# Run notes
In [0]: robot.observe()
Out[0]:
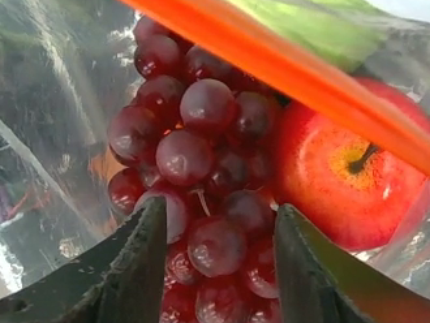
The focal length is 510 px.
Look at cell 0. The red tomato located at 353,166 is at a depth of 0.21m.
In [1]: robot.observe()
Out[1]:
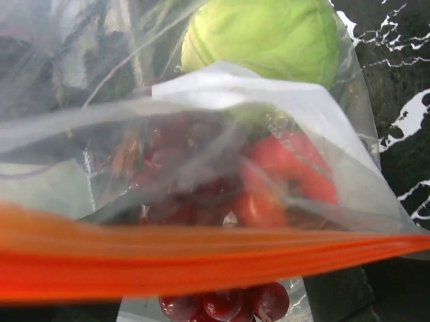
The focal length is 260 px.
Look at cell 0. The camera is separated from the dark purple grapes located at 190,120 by 0.20m.
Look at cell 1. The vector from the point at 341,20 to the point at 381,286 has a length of 0.19m.
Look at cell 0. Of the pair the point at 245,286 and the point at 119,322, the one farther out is the point at 245,286.
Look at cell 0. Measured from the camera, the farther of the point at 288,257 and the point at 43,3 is the point at 43,3.
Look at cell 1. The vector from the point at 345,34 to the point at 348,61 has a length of 0.02m.
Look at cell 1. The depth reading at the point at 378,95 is 0.18m.
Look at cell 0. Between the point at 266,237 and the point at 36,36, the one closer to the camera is the point at 266,237.
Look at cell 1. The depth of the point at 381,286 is 0.06m.
